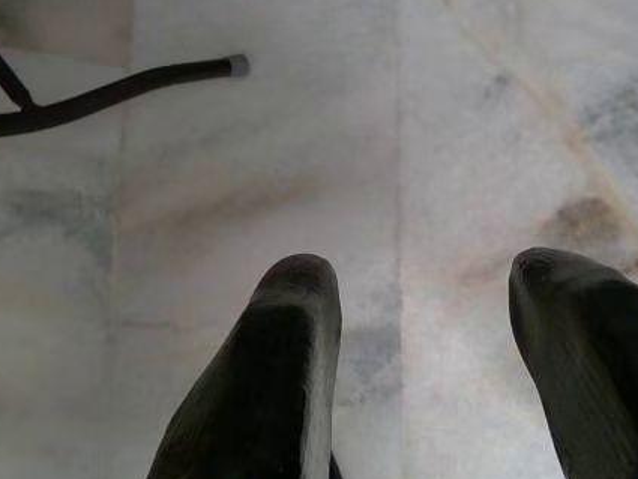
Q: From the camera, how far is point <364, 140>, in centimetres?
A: 70.3 cm.
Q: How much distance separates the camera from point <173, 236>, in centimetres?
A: 69.5 cm.
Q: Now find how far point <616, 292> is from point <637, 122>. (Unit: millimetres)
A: 716 mm.
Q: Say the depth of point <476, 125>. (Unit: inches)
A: 27.3 in.
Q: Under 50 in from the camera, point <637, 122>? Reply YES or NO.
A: YES.
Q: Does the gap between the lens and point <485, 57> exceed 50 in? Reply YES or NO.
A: NO.
